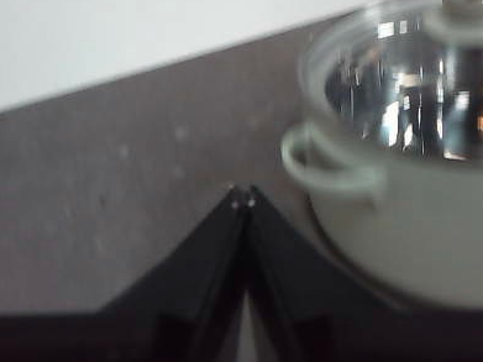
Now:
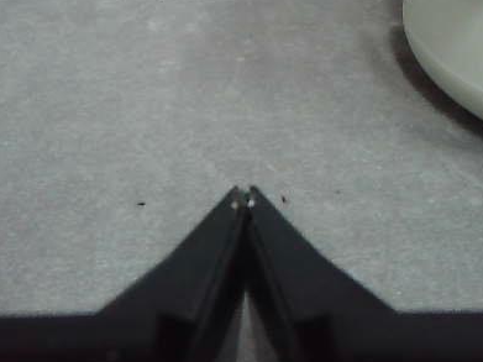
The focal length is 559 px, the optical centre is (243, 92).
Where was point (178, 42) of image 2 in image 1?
[126, 258]
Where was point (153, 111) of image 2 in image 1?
hidden
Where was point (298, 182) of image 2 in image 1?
out of view
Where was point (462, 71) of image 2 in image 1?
[364, 256]
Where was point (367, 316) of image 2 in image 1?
on the gripper
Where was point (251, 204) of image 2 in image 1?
on the gripper
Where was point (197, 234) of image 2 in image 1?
on the gripper
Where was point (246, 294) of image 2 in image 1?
on the gripper
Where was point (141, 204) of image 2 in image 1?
out of view
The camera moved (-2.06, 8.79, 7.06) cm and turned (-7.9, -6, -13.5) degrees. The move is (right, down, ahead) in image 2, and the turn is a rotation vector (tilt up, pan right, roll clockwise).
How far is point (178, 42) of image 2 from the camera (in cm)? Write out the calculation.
Same point in image 1: (126, 258)
Lens distortion: small
With the camera's turn undone = (126, 258) rotated by (7.9, 6, 13.5) degrees = (163, 152)
Shift in y = 152 − 42 = 110 px
Pixels from centre = 152 − 92 = 60 px
Depth = (focal length × move down − pixels from centre × move ahead) ÷ shift = (559 × 8.79 − 60 × 7.06) ÷ 110 = (4913.61 − 423.6) ÷ 110 = 4490.01 ÷ 110 = 40.8 cm
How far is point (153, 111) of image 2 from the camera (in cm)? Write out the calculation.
Same point in image 1: hidden, so can't triangulate
Estimated depth ≈ 34.4 cm
